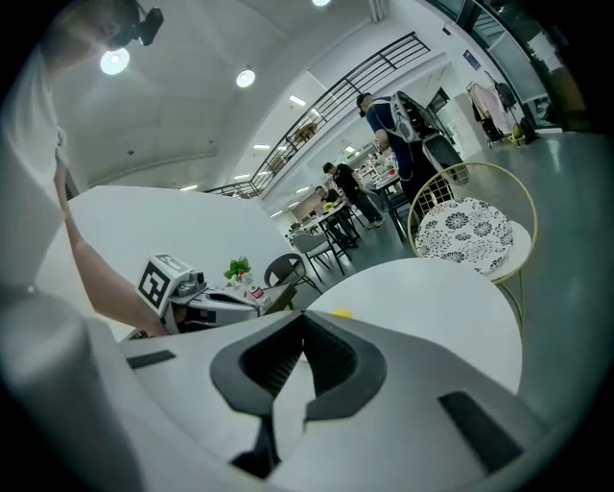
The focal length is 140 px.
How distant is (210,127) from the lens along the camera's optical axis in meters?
3.505

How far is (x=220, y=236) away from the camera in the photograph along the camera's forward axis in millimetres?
2502

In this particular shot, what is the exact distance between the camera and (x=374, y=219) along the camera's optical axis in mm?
2815

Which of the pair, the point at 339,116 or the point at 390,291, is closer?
the point at 390,291

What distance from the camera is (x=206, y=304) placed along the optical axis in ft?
0.601

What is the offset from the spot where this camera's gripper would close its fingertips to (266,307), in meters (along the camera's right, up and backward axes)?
(-0.201, -0.288, -0.605)

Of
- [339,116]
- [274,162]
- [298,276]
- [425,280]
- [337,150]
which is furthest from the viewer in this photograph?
[274,162]

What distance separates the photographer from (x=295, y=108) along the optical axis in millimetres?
3661

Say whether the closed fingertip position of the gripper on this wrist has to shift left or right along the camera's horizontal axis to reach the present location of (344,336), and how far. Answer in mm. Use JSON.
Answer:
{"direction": "right", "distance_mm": 27}

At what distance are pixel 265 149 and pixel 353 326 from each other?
6059 millimetres

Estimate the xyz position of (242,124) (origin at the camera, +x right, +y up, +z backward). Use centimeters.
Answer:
(-212.4, 396.9, -381.8)

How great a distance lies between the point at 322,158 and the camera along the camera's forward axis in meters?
4.055

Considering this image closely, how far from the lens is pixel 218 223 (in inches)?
102.04

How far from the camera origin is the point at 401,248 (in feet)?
4.994

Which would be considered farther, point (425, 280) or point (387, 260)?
point (387, 260)

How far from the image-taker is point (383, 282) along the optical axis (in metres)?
0.346

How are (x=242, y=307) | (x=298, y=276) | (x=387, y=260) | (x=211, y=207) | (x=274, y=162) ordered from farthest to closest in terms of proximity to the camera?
(x=274, y=162), (x=211, y=207), (x=298, y=276), (x=387, y=260), (x=242, y=307)

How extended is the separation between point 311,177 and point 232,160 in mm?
3201

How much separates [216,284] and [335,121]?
15.313ft

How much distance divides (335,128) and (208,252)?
427.0 cm

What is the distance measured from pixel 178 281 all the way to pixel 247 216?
3.336 metres

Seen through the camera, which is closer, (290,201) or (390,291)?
(390,291)

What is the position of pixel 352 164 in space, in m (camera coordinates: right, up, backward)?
(1.416, 2.371, -3.966)

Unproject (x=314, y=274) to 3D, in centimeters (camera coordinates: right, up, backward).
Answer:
(14.8, -55.1, -251.8)

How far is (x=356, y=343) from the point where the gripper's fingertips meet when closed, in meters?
0.058

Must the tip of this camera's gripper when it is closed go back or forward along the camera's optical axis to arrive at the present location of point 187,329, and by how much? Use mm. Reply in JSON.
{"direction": "forward", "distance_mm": 65}

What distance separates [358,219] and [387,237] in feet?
3.893
